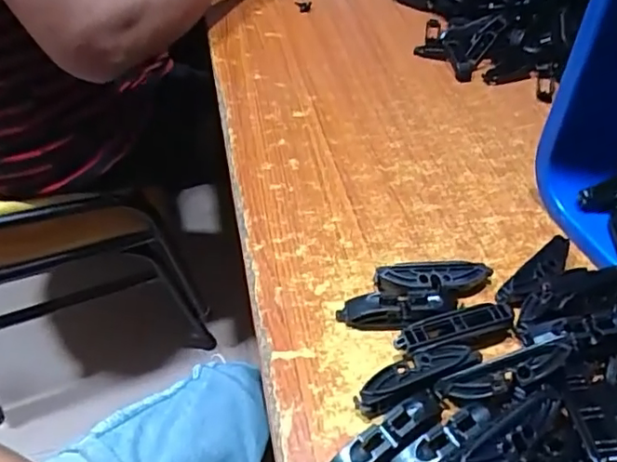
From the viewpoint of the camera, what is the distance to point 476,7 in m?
0.641

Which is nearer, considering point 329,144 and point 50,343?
point 329,144

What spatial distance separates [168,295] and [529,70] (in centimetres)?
64.3

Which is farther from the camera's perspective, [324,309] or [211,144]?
[211,144]

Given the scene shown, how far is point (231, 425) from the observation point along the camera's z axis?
537mm

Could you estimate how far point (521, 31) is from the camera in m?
0.611

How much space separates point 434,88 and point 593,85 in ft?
0.687

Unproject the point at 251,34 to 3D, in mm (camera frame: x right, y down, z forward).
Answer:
(-64, -224, 647)

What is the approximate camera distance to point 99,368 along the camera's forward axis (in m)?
1.043

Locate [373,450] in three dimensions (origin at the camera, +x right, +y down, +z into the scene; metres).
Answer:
(0.035, 0.115, 0.309)

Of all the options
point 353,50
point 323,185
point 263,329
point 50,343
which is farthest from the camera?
point 50,343

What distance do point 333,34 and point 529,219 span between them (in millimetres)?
318

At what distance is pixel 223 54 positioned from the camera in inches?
23.46

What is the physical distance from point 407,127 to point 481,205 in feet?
0.388

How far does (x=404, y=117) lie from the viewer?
0.544m

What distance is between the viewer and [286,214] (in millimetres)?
450

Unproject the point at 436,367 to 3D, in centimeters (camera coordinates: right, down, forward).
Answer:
(7.7, 8.1, 34.3)

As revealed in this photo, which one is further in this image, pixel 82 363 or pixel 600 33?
pixel 82 363

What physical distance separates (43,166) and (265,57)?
0.283 meters

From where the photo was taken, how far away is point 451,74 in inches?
23.64

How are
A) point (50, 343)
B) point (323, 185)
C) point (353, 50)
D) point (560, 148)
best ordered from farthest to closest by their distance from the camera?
point (50, 343) → point (353, 50) → point (323, 185) → point (560, 148)

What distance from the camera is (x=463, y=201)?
1.525ft

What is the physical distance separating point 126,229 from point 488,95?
49.5 cm
